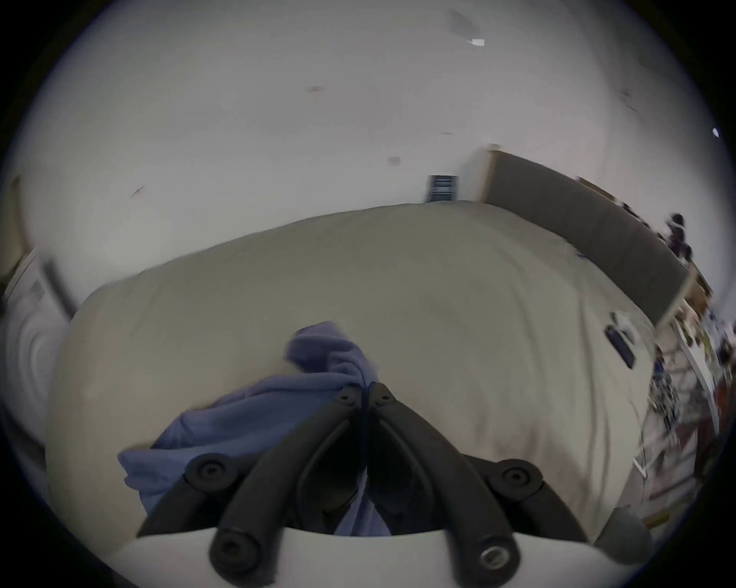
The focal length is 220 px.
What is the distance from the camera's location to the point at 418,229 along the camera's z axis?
0.62 m

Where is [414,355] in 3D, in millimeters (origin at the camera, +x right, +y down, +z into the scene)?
(66, 87, 301)

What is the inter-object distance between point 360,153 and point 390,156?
140 mm

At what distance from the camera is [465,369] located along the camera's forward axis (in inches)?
11.18

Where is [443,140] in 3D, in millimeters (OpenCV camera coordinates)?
(360, -741, 830)

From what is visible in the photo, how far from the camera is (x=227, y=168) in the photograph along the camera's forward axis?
535 millimetres

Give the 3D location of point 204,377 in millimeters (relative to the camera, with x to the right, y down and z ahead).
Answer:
(-238, 120, 242)

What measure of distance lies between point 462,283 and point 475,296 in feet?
0.14

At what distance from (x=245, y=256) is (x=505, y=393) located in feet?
1.97

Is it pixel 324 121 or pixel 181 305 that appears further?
pixel 324 121

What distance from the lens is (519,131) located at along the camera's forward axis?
961 millimetres

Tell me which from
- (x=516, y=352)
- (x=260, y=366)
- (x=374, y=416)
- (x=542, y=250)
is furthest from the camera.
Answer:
(x=542, y=250)

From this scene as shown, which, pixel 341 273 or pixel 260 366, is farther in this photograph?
pixel 341 273

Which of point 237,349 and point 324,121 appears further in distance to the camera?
point 324,121

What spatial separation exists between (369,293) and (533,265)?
502 millimetres

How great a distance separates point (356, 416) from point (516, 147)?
1768 mm

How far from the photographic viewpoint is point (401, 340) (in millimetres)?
320

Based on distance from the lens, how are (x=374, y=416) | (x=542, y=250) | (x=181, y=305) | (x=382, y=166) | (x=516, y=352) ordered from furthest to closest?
(x=382, y=166), (x=542, y=250), (x=181, y=305), (x=516, y=352), (x=374, y=416)

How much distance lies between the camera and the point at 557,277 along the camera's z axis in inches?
18.90

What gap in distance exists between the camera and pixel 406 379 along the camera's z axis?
27.2cm

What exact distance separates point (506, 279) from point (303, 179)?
72.0 centimetres

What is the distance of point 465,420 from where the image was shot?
0.746ft

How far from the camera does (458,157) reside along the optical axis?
925mm
